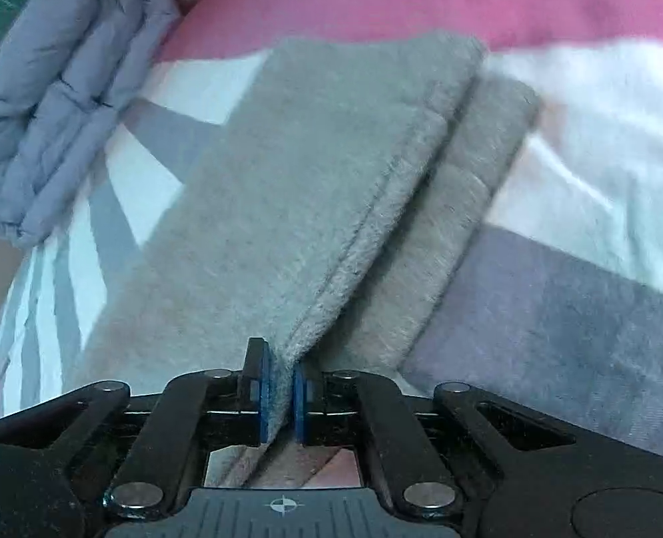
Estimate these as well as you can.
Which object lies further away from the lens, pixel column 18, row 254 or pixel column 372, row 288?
That's pixel column 18, row 254.
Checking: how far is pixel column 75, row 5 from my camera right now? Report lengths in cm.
66.3 centimeters, roughly.
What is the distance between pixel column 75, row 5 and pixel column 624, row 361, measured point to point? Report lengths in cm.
87.8 centimeters or so.
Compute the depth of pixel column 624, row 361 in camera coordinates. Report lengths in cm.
8.3 centimeters from the camera.
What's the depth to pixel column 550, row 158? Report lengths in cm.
I'd estimate 11.6 centimeters.
